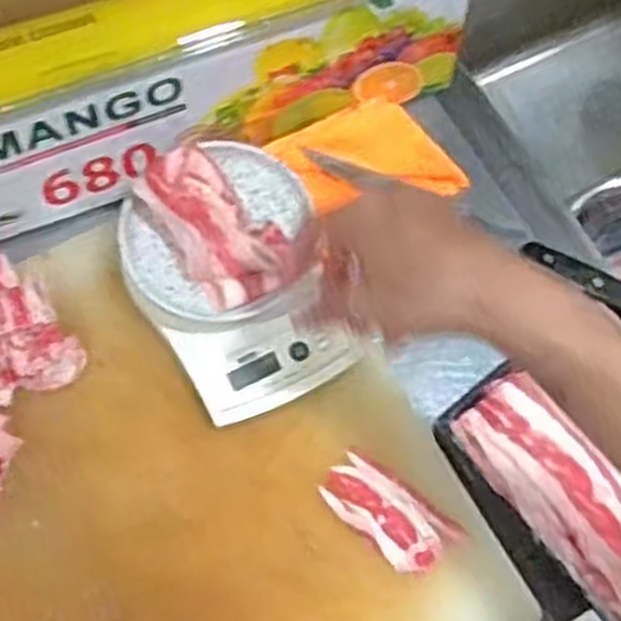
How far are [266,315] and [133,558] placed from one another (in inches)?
7.18

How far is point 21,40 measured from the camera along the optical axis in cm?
63.8

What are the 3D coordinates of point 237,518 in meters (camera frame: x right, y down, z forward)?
(-0.049, 0.139, 0.621)

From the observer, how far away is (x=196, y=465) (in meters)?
0.630

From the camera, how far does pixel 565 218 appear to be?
2.717 ft

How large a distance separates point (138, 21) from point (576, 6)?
742 mm

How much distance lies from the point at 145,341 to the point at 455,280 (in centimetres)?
30.1

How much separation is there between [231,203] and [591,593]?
35.7 cm

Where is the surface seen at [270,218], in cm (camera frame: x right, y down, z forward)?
(-2.8, -6.5, 64.9)

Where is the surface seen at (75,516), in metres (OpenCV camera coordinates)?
(-0.158, 0.137, 0.617)

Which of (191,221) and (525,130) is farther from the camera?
(525,130)

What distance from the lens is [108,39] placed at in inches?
25.40

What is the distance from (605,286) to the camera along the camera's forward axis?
71.0 centimetres

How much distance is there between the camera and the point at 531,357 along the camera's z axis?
0.425 meters

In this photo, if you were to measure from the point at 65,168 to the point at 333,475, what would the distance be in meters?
0.291

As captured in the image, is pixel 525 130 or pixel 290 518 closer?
pixel 290 518

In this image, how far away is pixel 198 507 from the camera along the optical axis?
0.622 metres

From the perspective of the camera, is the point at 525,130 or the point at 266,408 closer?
the point at 266,408

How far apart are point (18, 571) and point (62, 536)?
0.035m

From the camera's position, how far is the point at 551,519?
24.98 inches

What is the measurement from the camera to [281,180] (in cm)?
65.4
